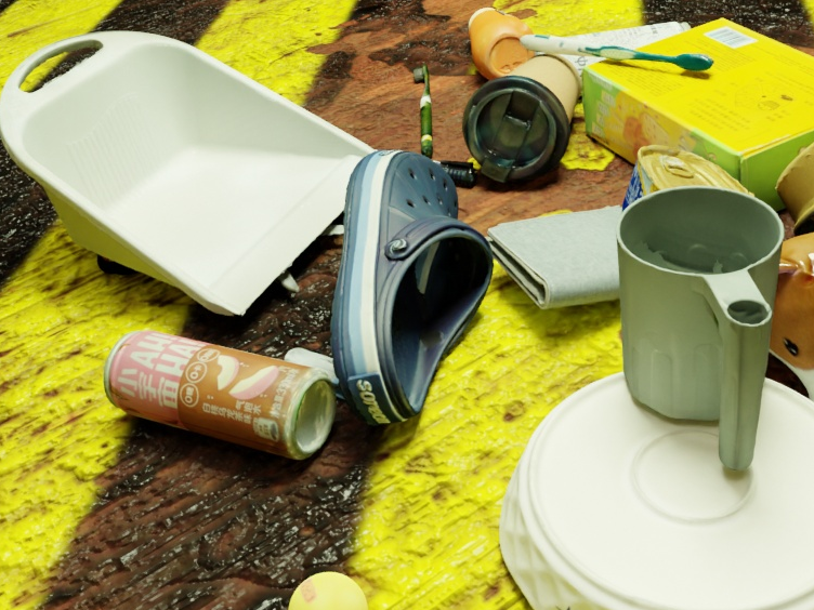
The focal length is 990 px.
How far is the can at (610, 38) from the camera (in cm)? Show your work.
Endpoints: (551, 39), (687, 23)
True size ≈ 13.2 cm
Apparent size = √((687 − 551)² + (39 − 23)²) = 137 px
Depth = focal length × true size / apparent size = 990 × 13.2 / 137 = 95.4 cm
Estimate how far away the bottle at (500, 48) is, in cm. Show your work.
Endpoints: (493, 7), (493, 79)
True size ≈ 7.6 cm
Apparent size = 79 − 7 = 72 px
Depth = focal length × true size / apparent size = 990 × 7.6 / 72 = 104.5 cm
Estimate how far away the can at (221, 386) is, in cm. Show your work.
Endpoints: (106, 360), (333, 422)
True size ≈ 15.1 cm
Apparent size = √((333 − 106)² + (422 − 360)²) = 235 px
Depth = focal length × true size / apparent size = 990 × 15.1 / 235 = 63.6 cm
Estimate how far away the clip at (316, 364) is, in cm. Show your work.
Endpoints: (283, 356), (344, 398)
True size ≈ 5.0 cm
Apparent size = √((344 − 283)² + (398 − 356)²) = 74 px
Depth = focal length × true size / apparent size = 990 × 5.0 / 74 = 66.9 cm
